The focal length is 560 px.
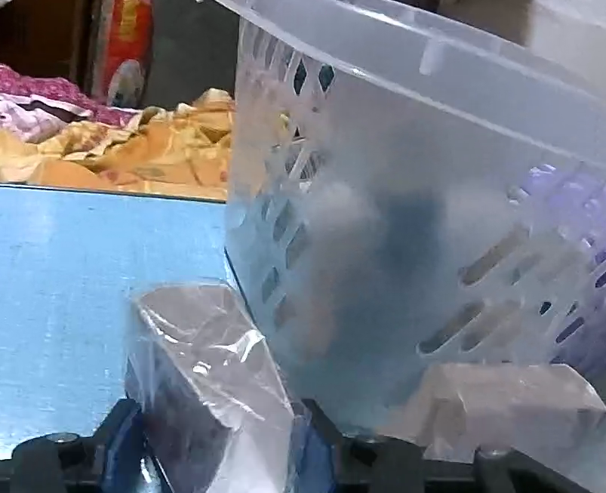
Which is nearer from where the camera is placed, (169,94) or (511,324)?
(511,324)

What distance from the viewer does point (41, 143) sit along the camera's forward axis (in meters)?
0.948

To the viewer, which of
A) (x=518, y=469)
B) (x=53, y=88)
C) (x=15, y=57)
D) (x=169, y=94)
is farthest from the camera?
(x=169, y=94)

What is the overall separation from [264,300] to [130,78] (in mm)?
2374

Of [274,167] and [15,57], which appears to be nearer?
[274,167]

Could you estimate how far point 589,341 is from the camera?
0.208 metres

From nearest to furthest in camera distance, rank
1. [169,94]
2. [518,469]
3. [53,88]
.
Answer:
[518,469], [53,88], [169,94]

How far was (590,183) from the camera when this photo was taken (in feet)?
0.477

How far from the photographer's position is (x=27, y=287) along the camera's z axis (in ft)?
0.677

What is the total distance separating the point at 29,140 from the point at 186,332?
96.0 cm

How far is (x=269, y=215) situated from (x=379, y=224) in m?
0.053

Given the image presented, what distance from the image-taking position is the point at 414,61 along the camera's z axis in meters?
0.114

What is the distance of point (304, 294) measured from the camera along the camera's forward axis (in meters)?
0.176

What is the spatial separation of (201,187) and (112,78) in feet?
5.262

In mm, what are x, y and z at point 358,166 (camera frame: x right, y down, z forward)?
(14, -20, 143)

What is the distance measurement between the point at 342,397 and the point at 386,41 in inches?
4.58

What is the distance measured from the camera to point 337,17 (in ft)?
0.396

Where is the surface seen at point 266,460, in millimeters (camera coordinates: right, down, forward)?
(-8, 51, 128)

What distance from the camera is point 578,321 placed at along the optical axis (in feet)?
0.637

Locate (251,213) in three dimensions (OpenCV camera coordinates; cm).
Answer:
(-1.9, -1.2, 21.1)

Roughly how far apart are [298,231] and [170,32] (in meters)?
2.488

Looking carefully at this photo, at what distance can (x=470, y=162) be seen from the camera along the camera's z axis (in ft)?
0.432

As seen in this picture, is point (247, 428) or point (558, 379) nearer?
point (247, 428)
